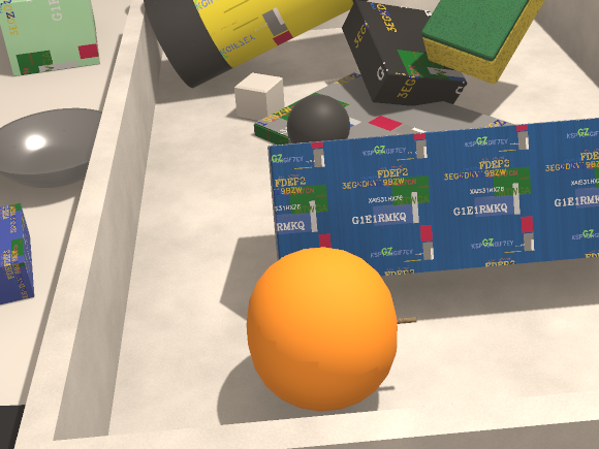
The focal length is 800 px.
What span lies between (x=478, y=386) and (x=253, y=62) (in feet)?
1.439

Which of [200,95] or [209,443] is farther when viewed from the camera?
[200,95]

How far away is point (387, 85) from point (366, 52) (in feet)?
0.130

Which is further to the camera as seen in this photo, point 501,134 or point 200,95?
point 200,95

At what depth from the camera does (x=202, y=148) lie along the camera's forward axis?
2.023ft

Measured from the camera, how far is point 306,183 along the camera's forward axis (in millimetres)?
420

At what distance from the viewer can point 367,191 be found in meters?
0.422

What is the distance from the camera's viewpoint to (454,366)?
1.353 ft

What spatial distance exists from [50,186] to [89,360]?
0.792ft

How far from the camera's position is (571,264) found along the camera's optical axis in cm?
47.7

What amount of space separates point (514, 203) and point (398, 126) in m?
0.195

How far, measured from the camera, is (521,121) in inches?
24.71

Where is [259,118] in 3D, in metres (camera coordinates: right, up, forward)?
(-0.032, 0.085, 0.645)

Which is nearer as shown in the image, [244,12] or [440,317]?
[440,317]

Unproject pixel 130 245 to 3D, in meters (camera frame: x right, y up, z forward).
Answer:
(-0.105, -0.013, 0.496)

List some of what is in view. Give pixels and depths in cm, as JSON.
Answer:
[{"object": "box", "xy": [46, 21], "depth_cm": 73.7}, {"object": "bowl", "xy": [44, 148], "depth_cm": 62.2}]

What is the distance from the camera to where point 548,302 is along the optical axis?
17.72 inches

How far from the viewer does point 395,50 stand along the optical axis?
0.621 metres
